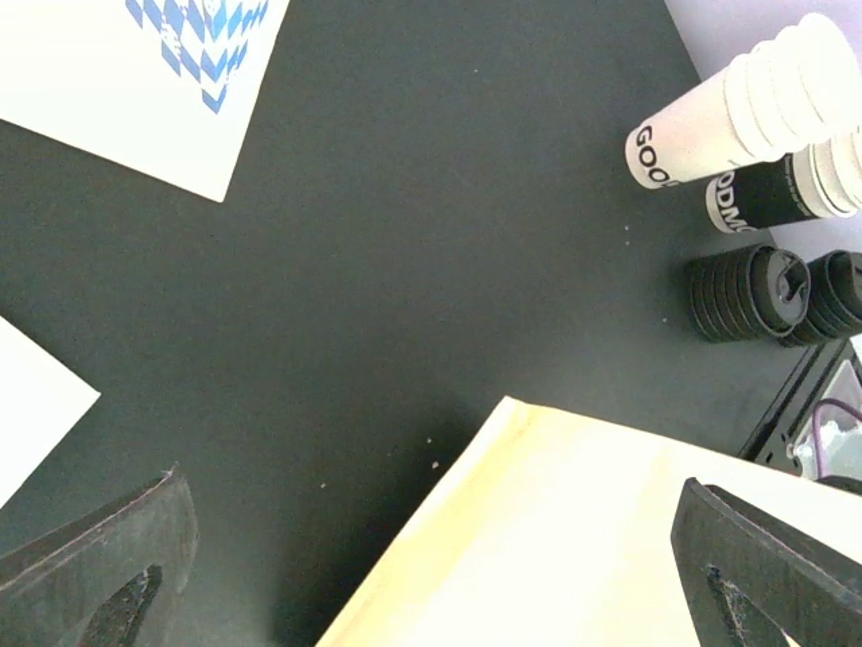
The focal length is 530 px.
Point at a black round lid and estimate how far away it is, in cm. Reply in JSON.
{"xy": [779, 272], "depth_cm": 47.3}
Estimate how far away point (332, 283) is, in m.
0.34
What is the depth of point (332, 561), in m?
0.33
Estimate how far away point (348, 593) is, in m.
0.33
